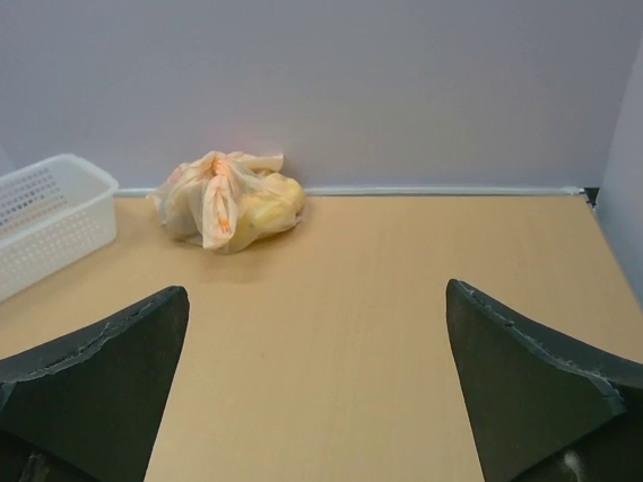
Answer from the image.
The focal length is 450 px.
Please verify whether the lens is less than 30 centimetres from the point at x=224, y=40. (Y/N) N
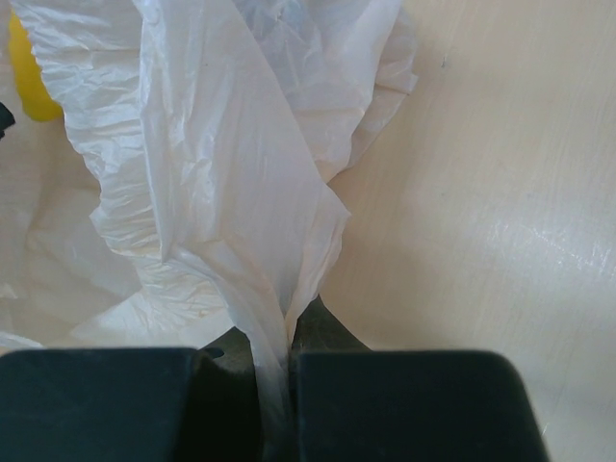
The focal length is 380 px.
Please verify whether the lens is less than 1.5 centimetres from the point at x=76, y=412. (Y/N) N
